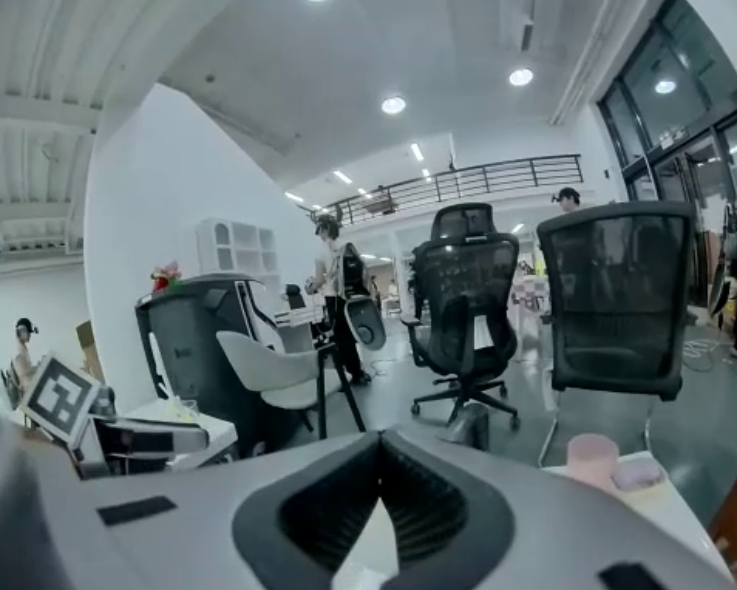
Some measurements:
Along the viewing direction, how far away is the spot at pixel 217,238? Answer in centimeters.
roughly 228 centimeters
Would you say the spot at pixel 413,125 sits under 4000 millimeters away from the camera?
nope
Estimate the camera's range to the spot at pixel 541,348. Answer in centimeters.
roughly 202 centimeters
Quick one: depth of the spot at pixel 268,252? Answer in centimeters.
roughly 299 centimeters
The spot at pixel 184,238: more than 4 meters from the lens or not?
nope
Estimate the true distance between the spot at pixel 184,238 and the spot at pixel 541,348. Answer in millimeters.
roughly 3886 millimeters
